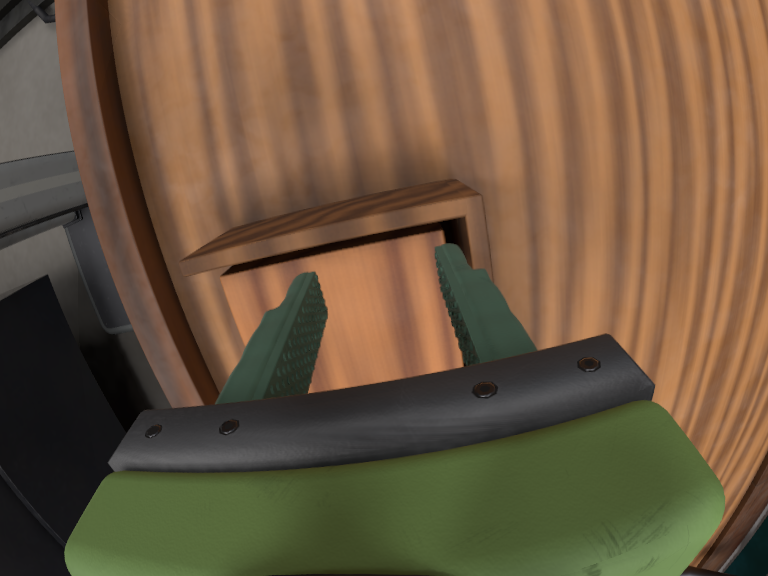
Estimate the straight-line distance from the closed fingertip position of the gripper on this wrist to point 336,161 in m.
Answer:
0.194

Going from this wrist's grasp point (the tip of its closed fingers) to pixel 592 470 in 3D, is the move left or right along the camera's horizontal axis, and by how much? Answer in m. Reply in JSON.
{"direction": "right", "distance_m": 0.031}

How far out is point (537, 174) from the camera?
0.339 m

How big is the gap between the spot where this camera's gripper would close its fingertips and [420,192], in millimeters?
136

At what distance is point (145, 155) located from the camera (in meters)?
0.335

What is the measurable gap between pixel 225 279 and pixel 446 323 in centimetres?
17.2

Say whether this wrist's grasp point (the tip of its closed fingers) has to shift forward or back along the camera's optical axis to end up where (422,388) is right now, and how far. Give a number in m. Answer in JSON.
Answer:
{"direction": "back", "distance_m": 0.114}

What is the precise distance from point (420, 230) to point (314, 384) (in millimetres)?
152

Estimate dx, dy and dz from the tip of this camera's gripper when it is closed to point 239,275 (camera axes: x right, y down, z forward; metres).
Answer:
(-0.107, -0.006, 0.094)

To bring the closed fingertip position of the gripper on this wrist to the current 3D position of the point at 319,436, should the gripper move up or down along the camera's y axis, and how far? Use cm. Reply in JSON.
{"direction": "down", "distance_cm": 2.9}

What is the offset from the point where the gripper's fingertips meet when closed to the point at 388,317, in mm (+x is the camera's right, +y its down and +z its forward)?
(6, 25, 104)

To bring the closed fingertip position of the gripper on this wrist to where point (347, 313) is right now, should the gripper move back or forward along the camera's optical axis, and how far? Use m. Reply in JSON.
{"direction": "forward", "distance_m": 0.104}

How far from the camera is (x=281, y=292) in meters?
0.284

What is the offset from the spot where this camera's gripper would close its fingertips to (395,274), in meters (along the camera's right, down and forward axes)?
(0.010, -0.006, 0.092)

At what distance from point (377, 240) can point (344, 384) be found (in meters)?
0.123

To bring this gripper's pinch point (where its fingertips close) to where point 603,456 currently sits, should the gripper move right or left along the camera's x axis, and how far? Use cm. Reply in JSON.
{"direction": "right", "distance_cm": 3.3}

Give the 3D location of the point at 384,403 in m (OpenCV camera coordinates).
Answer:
(0.000, 0.021, 0.070)

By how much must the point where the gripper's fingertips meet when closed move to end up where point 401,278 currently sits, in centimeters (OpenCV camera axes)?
(1.5, -0.4, 9.3)

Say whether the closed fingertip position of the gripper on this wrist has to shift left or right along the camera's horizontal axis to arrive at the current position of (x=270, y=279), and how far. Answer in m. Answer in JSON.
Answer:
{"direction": "left", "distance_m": 0.082}

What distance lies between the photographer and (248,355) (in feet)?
0.392
